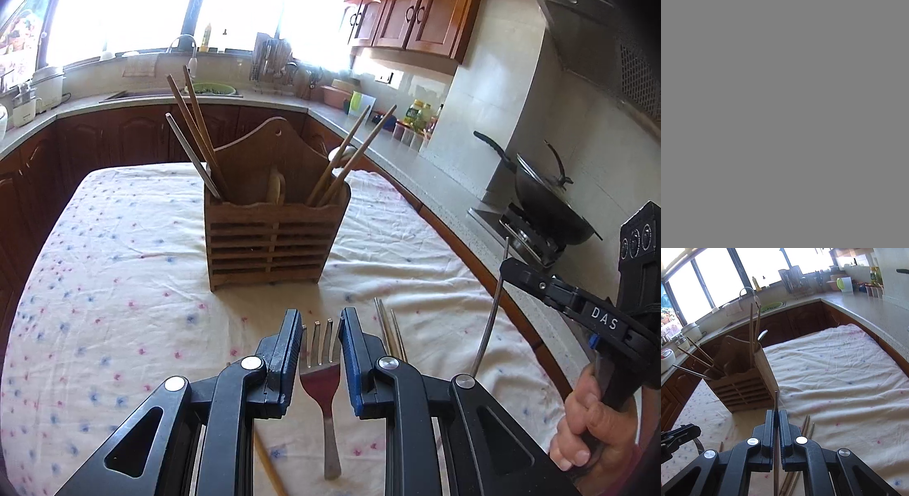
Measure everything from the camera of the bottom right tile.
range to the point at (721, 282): 165.6 cm
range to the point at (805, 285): 138.6 cm
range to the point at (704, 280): 160.4 cm
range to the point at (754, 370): 27.4 cm
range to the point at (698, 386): 58.3 cm
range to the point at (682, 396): 103.8 cm
